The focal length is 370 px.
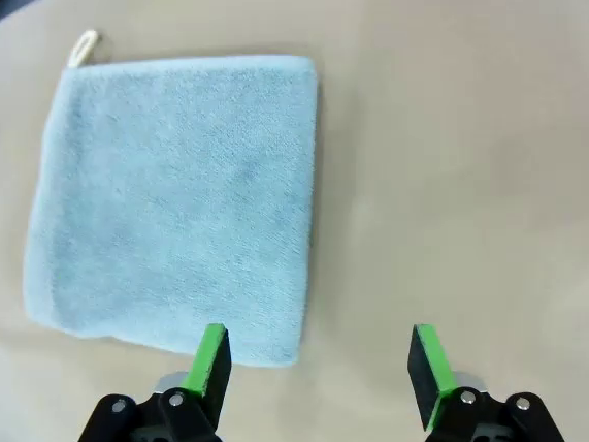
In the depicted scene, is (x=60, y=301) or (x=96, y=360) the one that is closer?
(x=60, y=301)

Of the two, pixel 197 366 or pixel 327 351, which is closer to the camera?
pixel 197 366

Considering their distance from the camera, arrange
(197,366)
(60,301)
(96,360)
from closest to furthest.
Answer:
(197,366) < (60,301) < (96,360)

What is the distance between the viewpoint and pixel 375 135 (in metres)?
0.200

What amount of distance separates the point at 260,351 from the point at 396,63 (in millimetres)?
191

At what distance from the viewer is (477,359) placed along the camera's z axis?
8.54 inches

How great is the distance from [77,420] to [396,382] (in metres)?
0.308

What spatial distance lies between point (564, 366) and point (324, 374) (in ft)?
0.589

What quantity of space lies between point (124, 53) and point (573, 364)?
0.382m

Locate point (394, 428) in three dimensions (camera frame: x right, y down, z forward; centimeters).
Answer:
(7.2, 15.0, 23.7)

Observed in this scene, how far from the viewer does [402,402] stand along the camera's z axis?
231 millimetres

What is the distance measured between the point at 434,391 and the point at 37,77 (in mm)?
314

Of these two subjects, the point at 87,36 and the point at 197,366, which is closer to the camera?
the point at 197,366

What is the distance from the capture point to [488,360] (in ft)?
0.708

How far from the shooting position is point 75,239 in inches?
9.19

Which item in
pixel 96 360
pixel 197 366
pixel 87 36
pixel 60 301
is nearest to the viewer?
pixel 197 366

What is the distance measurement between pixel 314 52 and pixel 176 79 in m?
0.083

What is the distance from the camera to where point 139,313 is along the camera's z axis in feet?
0.784

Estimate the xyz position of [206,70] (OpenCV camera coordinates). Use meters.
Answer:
(-0.052, -0.088, 0.204)

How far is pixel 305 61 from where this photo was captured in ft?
0.642

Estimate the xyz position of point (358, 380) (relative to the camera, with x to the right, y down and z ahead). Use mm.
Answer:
(42, 106, 232)

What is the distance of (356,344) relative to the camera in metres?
0.227

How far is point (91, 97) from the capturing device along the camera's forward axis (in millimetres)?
216
